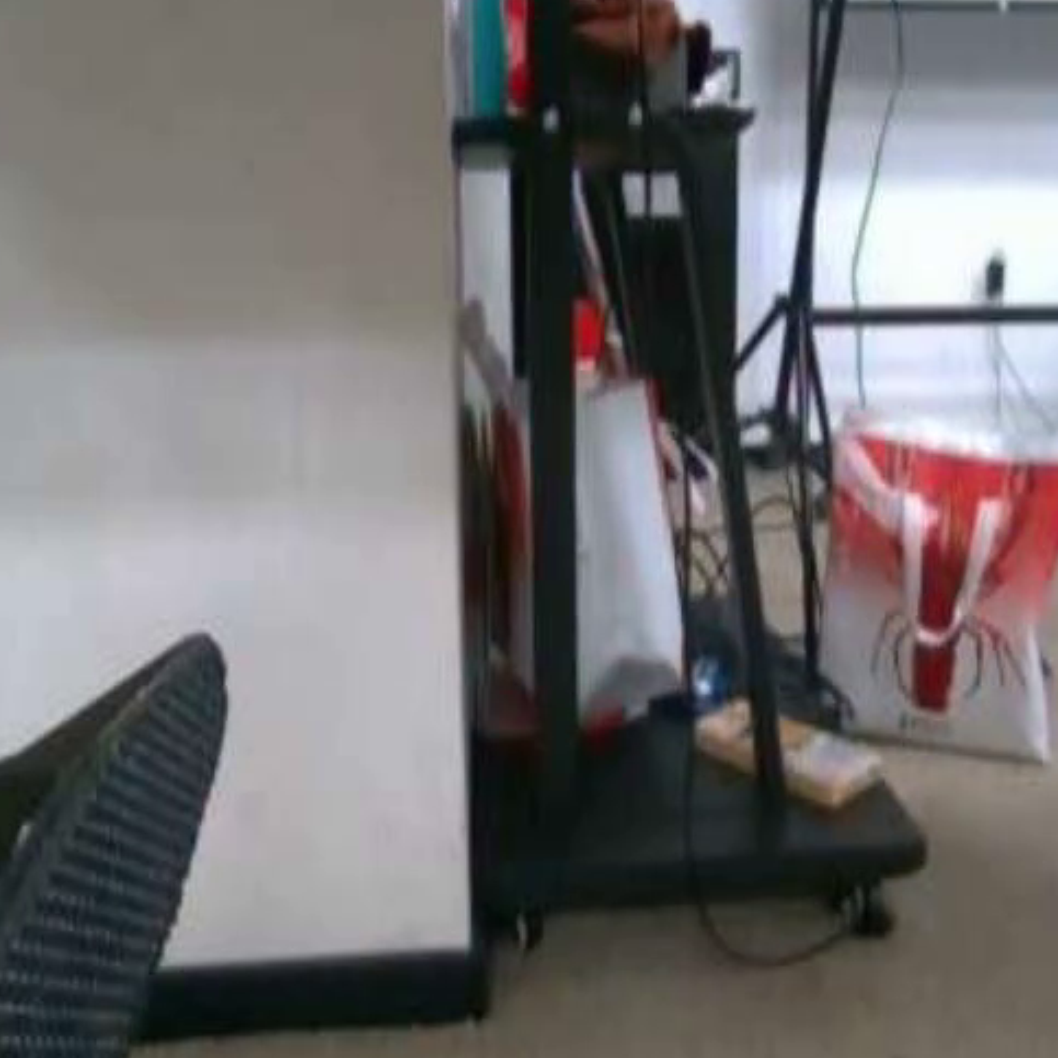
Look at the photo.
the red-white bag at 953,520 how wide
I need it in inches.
10.2 inches

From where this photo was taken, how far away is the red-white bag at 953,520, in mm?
1291 millimetres

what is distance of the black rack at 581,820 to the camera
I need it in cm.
101.5 centimetres

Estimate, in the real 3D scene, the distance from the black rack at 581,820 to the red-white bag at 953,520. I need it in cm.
57.0 centimetres

